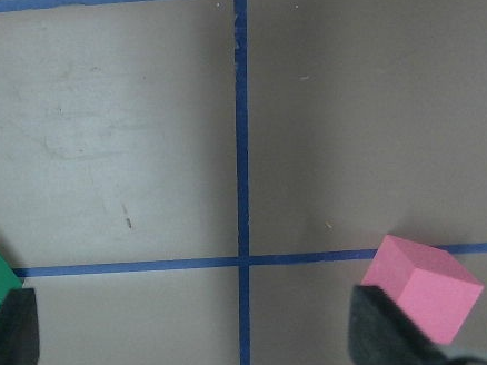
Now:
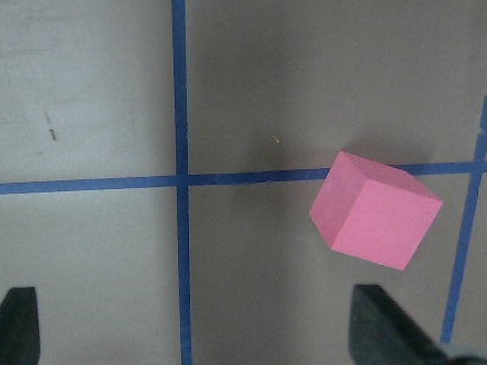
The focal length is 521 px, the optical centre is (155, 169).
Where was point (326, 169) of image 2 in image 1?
[374, 250]
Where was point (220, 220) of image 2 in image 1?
[278, 295]
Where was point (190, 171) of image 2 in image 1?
[251, 253]
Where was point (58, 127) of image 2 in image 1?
[134, 217]
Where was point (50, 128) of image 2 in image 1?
[127, 218]
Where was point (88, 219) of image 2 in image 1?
[158, 295]
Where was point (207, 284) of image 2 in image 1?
[265, 351]
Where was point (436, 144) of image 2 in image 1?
[474, 226]
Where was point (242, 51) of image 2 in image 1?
[298, 151]
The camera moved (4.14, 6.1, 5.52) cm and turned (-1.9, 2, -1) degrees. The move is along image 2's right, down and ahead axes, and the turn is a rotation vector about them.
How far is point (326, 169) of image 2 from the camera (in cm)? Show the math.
Same point in image 1: (374, 250)
Lens distortion: small
With the camera's turn undone = (374, 250) rotated by (1.9, -2, 1) degrees = (351, 235)
Parallax in y = 235 - 169 = 66 px
Pixels from centre = 235 - 169 = 66 px
Depth = (focal length * move down - pixels from centre * move ahead) / parallax = (521 * 6.1 - 66 * 5.52) / 66 = (3178.1 - 364.32) / 66 = 2813.78 / 66 = 42.6 cm
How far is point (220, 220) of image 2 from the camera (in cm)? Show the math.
Same point in image 1: (278, 295)
Lens distortion: small
With the camera's turn undone = (278, 295) rotated by (1.9, -2, 1) degrees = (256, 278)
Parallax in y = 278 - 220 = 58 px
Pixels from centre = 278 - 169 = 109 px
Depth = (focal length * move down - pixels from centre * move ahead) / parallax = (521 * 6.1 - 109 * 5.52) / 58 = (3178.1 - 601.68) / 58 = 2576.42 / 58 = 44.4 cm
